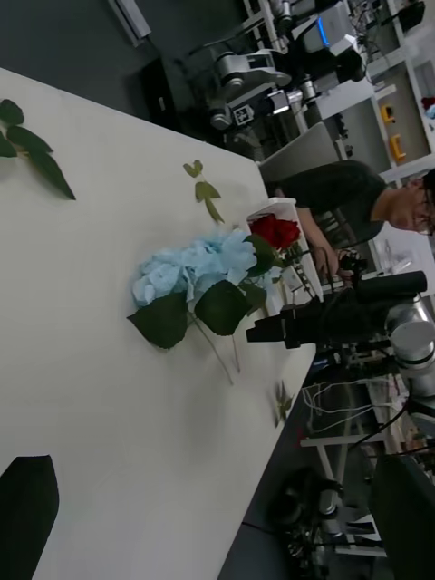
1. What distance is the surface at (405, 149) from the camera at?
Approximately 500.8 centimeters
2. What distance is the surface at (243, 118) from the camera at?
Approximately 201.4 centimeters
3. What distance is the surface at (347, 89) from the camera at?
Approximately 270.4 centimeters
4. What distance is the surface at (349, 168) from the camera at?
Approximately 132.3 centimeters
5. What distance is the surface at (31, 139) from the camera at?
Approximately 41.5 centimeters
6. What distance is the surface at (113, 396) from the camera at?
Approximately 43.0 centimeters
